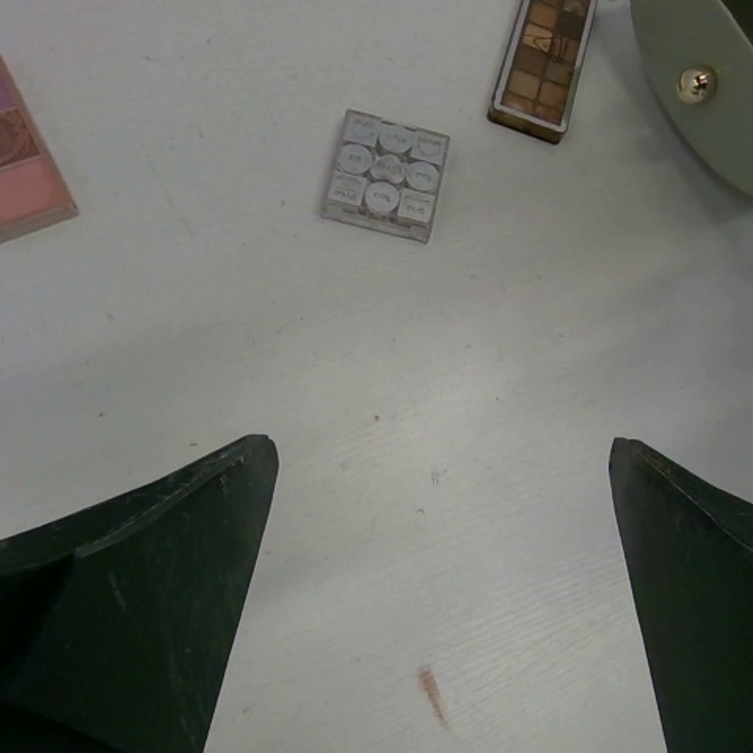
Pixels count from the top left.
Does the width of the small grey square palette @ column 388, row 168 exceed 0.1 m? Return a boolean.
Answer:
false
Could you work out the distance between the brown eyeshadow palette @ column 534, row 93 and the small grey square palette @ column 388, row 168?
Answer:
0.119 m
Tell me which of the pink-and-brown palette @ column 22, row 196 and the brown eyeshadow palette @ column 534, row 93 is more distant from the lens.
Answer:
the brown eyeshadow palette
